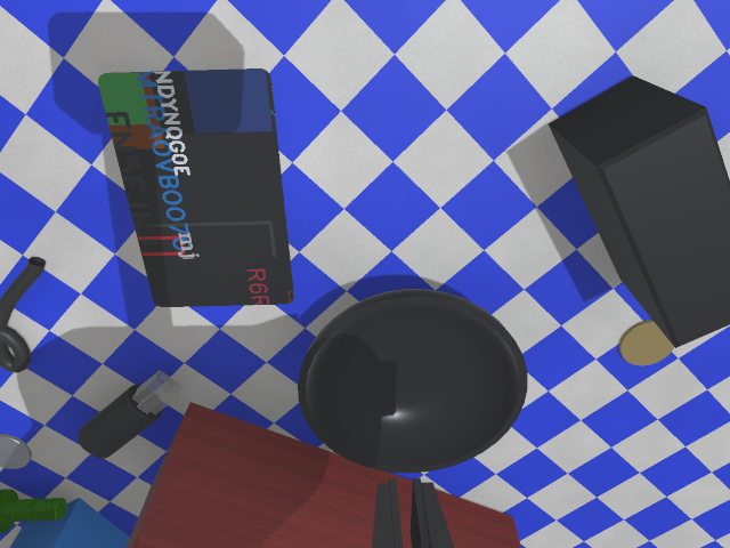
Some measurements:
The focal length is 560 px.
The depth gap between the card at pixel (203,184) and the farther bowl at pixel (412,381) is 0.039 metres.
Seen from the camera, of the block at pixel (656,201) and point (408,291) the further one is point (408,291).
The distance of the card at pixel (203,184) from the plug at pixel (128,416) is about 0.102 metres.
